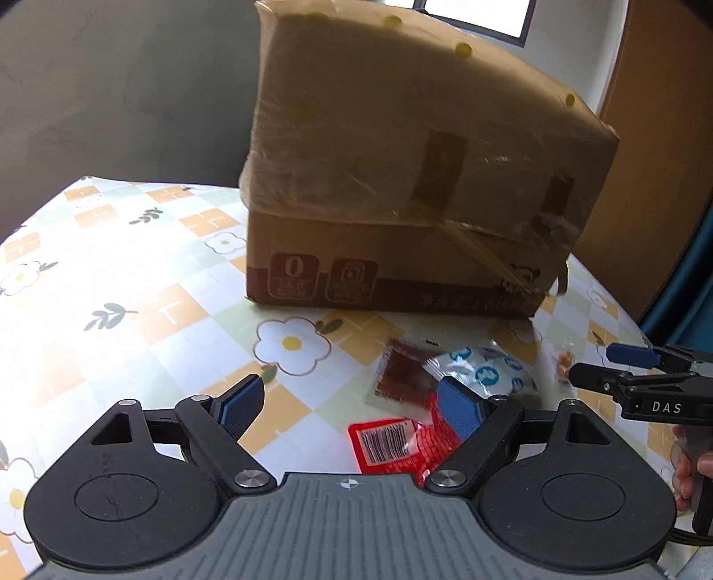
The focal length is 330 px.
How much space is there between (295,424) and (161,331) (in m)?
0.12

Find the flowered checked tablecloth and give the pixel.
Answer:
[111, 277]

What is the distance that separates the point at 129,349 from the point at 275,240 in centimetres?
13.0

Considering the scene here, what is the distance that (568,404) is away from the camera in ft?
0.28

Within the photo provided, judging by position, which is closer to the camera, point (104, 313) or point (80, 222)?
point (104, 313)

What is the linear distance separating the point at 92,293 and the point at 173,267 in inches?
3.17

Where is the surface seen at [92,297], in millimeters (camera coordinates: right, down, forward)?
(-216, -2, 218)

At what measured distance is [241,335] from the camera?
232mm

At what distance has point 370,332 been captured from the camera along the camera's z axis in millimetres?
265

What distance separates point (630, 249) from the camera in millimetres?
515

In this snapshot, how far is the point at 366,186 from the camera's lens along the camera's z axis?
20.3 cm

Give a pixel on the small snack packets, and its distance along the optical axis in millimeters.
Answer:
[486, 372], 210 millimeters

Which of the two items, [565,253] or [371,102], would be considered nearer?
[371,102]

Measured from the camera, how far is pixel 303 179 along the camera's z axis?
19.5cm

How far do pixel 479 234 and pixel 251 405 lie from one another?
0.665ft

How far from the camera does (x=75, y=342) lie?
18.1 cm

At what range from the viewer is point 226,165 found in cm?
125.1

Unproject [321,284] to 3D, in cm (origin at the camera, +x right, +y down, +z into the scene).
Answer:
(-2.3, -1.2, 25.4)

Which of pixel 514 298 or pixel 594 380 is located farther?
pixel 514 298
